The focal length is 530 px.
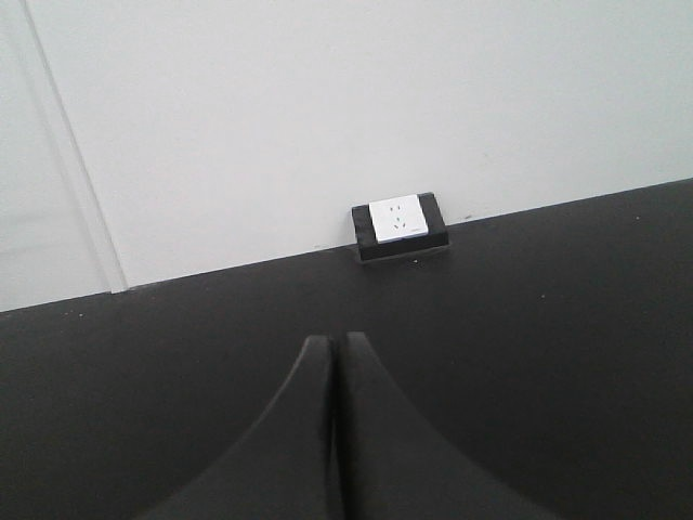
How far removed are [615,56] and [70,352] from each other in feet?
3.044

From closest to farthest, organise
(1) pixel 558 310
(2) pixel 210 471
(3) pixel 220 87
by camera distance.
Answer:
(2) pixel 210 471, (1) pixel 558 310, (3) pixel 220 87

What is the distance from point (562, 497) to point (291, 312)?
0.414 metres

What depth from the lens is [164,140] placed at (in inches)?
33.47

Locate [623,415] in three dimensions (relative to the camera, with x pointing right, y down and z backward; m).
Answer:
(0.239, 0.149, -0.446)

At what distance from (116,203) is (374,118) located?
0.442m

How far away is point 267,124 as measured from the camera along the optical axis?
85.7 cm

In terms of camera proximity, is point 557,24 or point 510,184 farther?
point 510,184

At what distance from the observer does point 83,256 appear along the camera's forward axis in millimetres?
900

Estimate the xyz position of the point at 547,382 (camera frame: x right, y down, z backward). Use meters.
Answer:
(0.198, 0.138, -0.501)

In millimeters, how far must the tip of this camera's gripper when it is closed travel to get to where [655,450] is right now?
399

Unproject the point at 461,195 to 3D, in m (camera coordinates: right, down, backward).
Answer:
(0.220, -0.069, -0.926)

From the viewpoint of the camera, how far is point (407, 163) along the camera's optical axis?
90.0cm

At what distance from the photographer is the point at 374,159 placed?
0.894 m

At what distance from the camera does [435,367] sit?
551 millimetres

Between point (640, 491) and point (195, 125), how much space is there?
0.732 m

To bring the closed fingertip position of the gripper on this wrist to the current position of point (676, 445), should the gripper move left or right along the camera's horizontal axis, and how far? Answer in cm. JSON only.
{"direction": "right", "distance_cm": 25.9}

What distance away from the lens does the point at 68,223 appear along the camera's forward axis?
87.8 cm

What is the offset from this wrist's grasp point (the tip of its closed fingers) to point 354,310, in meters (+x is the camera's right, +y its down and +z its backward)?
(0.025, 0.069, -0.579)

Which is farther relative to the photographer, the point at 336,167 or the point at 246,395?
the point at 336,167

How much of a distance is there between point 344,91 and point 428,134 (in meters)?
0.156

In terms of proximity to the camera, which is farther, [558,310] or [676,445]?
[558,310]

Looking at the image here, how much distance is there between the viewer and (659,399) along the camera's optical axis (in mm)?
456

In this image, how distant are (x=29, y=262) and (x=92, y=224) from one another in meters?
0.127

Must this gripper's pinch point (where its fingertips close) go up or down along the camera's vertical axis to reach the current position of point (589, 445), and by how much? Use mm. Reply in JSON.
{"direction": "down", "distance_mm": 135}

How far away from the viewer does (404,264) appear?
811 mm

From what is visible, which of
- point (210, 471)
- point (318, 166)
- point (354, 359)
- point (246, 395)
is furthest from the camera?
point (318, 166)
